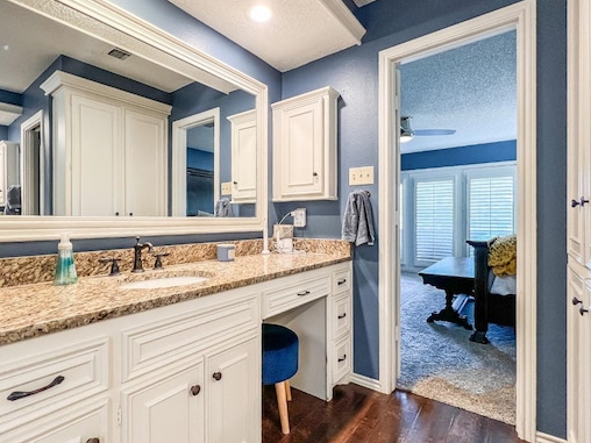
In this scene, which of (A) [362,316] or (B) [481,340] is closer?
(A) [362,316]

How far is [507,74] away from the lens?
3375mm

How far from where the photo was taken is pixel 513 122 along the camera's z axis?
5.11m

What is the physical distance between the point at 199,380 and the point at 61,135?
1195 millimetres

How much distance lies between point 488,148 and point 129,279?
671 cm

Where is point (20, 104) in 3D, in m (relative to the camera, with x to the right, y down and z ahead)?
(-1.09, -0.47, 1.16)

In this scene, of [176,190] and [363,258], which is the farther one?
[363,258]

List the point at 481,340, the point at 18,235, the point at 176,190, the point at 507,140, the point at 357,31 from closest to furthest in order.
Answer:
1. the point at 18,235
2. the point at 176,190
3. the point at 357,31
4. the point at 481,340
5. the point at 507,140

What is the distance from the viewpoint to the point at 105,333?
849mm

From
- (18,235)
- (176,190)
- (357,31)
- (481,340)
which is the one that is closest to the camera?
(18,235)

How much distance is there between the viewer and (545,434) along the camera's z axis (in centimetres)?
166

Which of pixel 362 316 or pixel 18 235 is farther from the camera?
pixel 362 316

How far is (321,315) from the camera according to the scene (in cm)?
201

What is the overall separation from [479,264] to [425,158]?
4.31 metres

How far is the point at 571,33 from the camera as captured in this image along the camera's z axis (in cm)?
149

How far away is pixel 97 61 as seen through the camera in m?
1.44

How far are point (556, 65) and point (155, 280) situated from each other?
2164mm

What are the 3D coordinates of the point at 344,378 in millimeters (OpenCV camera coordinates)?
(321, 1060, 2182)

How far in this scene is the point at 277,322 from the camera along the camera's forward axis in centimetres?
213

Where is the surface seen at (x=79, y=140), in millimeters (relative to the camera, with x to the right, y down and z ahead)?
(-1002, -377, 1382)

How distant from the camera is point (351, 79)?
2.25 m

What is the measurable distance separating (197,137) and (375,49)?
4.30 feet

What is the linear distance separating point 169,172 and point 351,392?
5.90 feet
